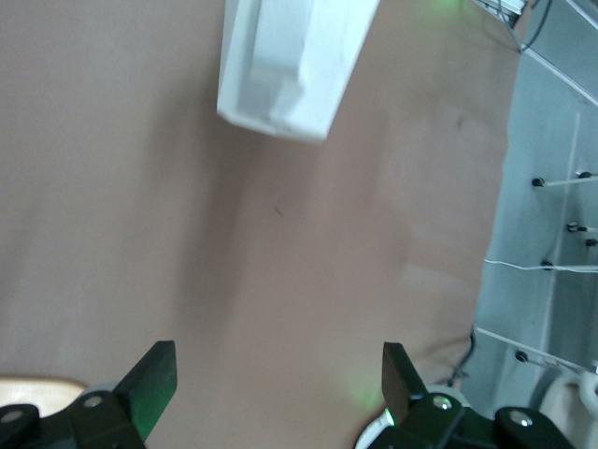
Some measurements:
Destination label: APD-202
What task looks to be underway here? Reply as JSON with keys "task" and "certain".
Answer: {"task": "unclear; the gripper is open with nothing held", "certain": false}
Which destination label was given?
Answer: APD-202
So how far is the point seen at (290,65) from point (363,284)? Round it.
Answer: Around 54 centimeters
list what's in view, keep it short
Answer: black gripper fingers, white box-like object, tan surface, thin rods, wires
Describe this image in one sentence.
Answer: Two black gripper fingers reach over a smooth tan surface with a white box-like object at the top and a pale blue-grey area with thin rods and wires on the right.
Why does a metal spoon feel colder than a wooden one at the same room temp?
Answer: Metal conducts heat away from your hand faster than wood does.
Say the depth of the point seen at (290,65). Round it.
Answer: Around 16 centimeters
